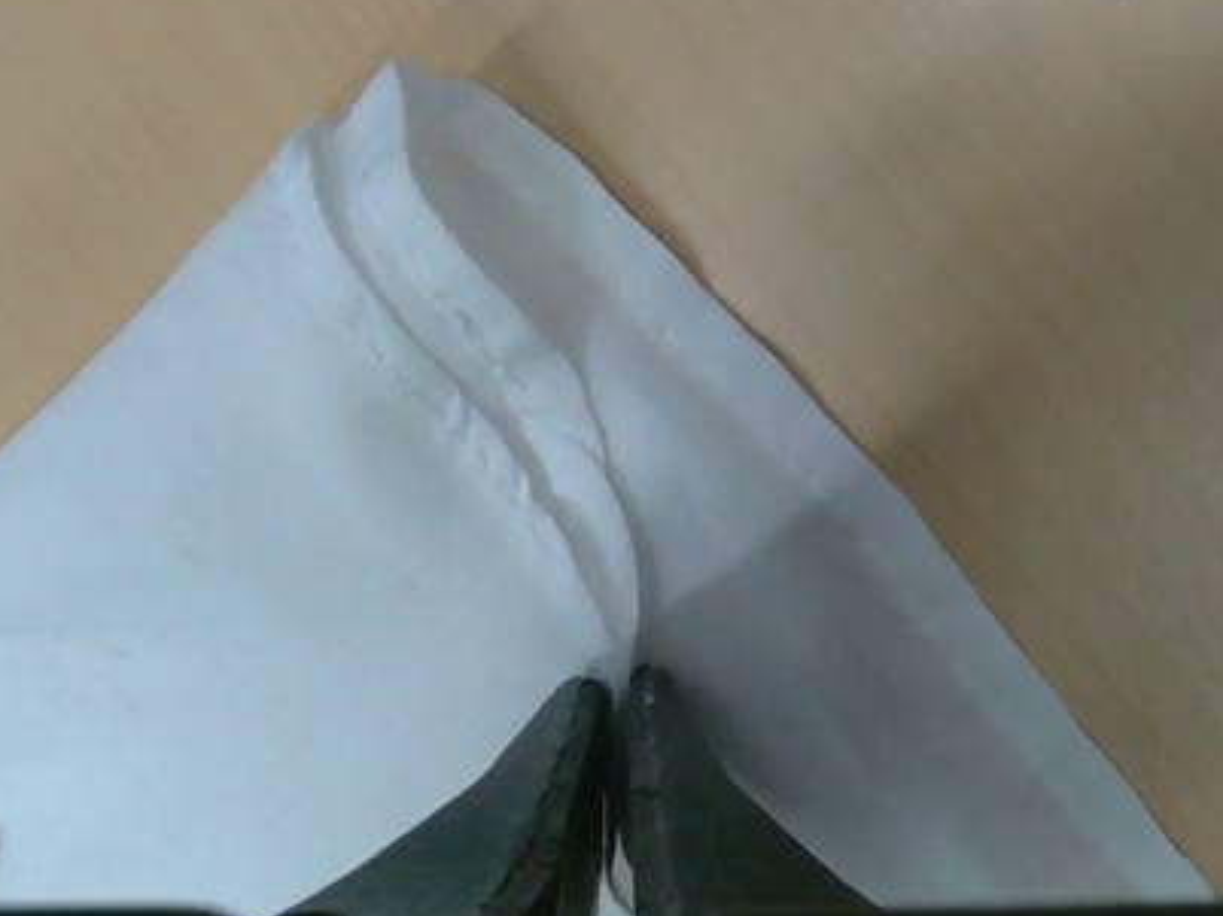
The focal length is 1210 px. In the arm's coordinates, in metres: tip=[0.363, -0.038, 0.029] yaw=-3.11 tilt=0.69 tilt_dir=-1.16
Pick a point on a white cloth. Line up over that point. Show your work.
White cloth: at (433, 451)
Where the gripper would land: (627, 695)
Error right in the picture ≈ -0.022 m
Error up in the picture ≈ 0.031 m
Picture right, in the arm's axes = (cos(yaw), sin(yaw)) = (cos(-3.11), sin(-3.11)) = (-1.000, -0.032)
Picture up, in the arm's axes = (-sin(yaw), cos(yaw)) = (0.032, -1.000)
Move = error right * picture right + error up * picture up = -0.022 * (-1.000, -0.032) + 0.031 * (0.032, -1.000) = (0.023, -0.030) m
New position = tip + move = (0.363, -0.038) + (0.023, -0.030) = (0.386, -0.068) m
Distance to move = sqrt(0.023^2 + (-0.030)^2) = 0.038 m
Lined up already (within 0.02 m)? 0.038 >= 0.02, so no
